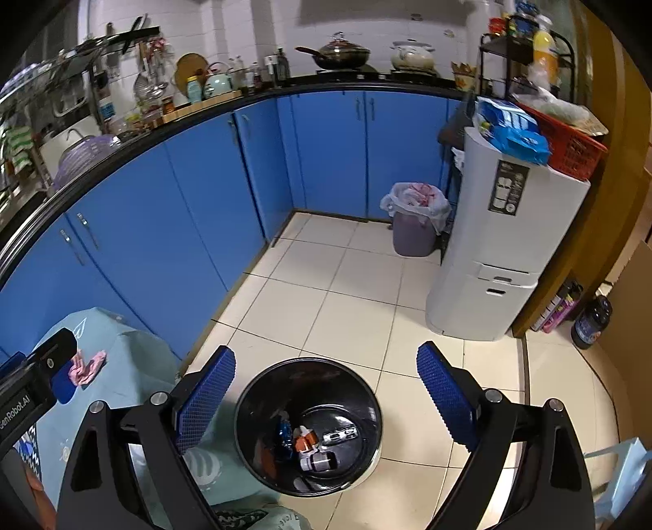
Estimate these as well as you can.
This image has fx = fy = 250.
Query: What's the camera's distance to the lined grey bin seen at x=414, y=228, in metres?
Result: About 1.060 m
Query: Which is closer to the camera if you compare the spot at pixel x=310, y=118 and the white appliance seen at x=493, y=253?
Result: The white appliance seen at x=493, y=253
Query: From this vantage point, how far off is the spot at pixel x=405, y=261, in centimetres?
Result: About 117.5 cm
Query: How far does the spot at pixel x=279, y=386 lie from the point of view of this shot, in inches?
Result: About 16.3 in
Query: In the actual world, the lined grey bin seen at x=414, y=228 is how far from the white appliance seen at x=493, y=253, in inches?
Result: About 20.4 in
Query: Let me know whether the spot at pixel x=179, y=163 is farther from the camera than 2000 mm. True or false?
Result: False
